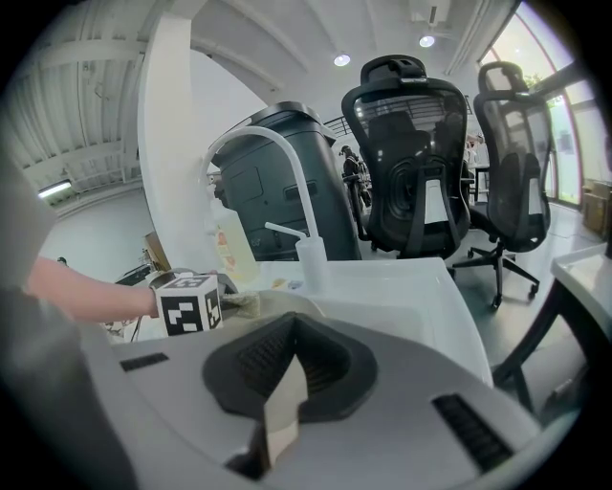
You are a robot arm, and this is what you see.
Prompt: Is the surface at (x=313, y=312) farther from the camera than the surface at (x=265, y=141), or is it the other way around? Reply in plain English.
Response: It's the surface at (x=265, y=141).

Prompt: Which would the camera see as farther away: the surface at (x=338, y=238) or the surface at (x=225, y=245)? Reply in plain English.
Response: The surface at (x=338, y=238) is more distant.

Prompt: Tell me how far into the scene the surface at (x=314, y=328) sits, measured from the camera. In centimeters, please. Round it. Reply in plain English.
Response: Roughly 8 cm.

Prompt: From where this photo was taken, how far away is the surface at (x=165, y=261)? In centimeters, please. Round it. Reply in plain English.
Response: Roughly 101 cm.

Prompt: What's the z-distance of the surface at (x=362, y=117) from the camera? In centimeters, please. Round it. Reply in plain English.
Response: About 39 cm from the camera.

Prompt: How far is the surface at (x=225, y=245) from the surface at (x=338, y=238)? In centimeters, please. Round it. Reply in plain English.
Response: Just about 41 cm.

